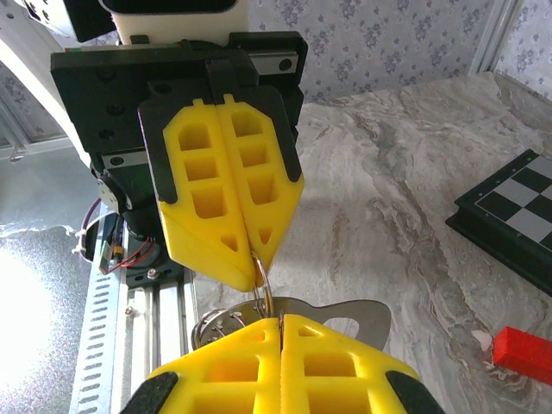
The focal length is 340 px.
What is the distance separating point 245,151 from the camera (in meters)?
0.118

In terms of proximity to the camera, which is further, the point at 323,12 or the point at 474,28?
the point at 474,28

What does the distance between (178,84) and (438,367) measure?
0.354 meters

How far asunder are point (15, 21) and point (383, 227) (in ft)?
1.576

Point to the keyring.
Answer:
(265, 288)

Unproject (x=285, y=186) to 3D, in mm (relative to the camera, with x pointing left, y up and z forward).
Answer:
(-3, 7, 117)

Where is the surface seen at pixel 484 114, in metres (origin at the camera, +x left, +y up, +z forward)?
(-0.398, 0.179, 0.642)

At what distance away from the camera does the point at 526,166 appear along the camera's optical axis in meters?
0.471

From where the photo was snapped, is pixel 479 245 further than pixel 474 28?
No

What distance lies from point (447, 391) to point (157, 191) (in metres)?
0.345

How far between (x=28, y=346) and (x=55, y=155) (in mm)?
376

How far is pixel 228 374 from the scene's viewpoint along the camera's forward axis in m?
0.073

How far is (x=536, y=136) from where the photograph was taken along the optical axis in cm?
58.4

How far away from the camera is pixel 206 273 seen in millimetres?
118

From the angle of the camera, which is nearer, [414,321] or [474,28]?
[414,321]

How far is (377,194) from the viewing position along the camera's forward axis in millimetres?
506

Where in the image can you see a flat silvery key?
[355,313]

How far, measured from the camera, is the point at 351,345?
0.074 meters

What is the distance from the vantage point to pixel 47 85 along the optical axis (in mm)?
347
